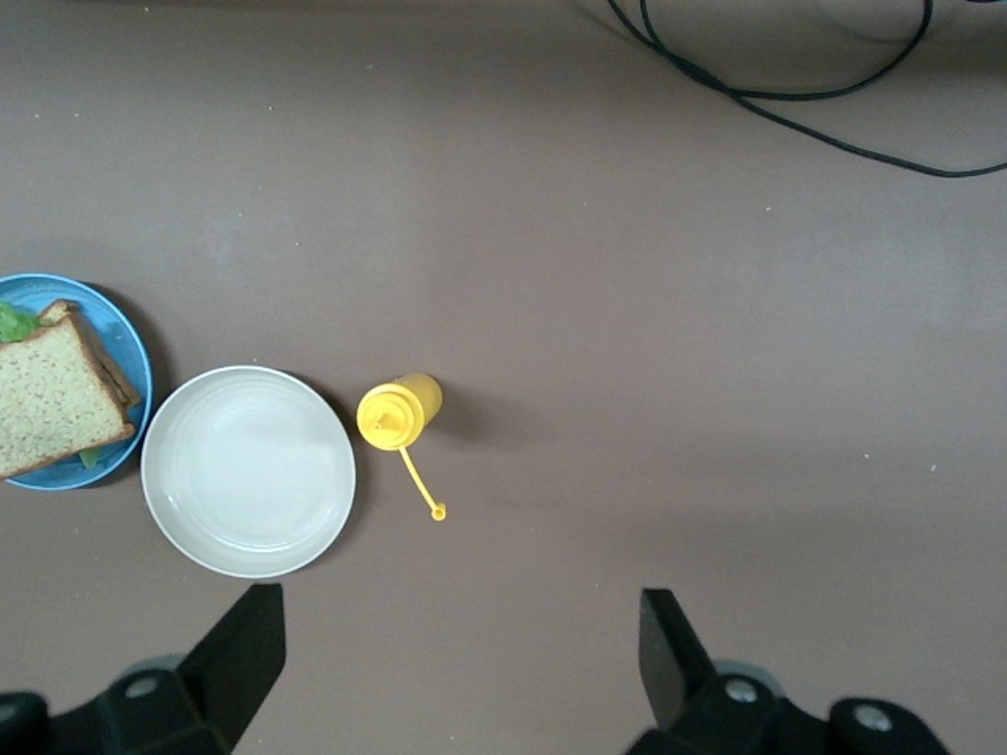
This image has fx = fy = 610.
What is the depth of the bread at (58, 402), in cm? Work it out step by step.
Physical size: about 10.7 cm
Opposite edges: (34, 334), (75, 451)
Size in pixels = sqrt((75 - 34)^2 + (451 - 334)^2) = 124 px
Depth = focal length * physical size / size in pixels = 610 * 10.7 / 124 = 52.6 cm
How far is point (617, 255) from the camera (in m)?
0.557
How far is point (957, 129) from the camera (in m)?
0.543
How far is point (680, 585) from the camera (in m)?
0.586
